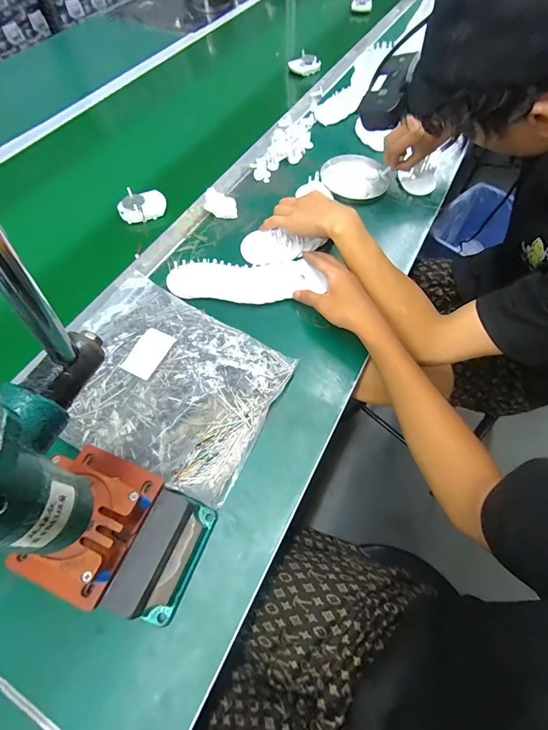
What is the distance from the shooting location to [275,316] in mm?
516

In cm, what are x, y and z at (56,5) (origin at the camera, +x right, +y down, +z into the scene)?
(-112.1, -185.4, 184.1)

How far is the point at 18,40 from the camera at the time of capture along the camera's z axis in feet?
5.811

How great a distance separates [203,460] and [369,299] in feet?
0.942

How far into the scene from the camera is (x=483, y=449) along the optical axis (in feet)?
1.346

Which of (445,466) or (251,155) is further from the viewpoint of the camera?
(251,155)

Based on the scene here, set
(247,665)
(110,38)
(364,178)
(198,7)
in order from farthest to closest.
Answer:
(110,38), (198,7), (364,178), (247,665)

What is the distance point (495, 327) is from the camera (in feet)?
1.406

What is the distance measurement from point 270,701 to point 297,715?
4.3 centimetres

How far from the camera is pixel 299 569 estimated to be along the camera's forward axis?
52.3 cm

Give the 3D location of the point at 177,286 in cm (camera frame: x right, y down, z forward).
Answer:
(-14.1, -11.4, 52.3)

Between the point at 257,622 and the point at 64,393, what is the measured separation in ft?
1.500

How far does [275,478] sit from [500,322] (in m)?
0.324

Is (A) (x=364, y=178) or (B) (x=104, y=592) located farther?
(A) (x=364, y=178)

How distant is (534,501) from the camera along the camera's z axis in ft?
1.095

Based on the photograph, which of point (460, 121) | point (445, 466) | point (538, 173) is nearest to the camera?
point (460, 121)

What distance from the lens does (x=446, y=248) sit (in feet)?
4.150

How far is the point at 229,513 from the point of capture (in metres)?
0.393

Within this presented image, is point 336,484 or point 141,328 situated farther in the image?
point 336,484

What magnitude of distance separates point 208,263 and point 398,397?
1.064 feet

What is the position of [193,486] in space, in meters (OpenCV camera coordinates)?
(-0.089, 0.136, 0.398)

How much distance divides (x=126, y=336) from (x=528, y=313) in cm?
47.3

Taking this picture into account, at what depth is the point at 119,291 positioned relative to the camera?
19.79 inches
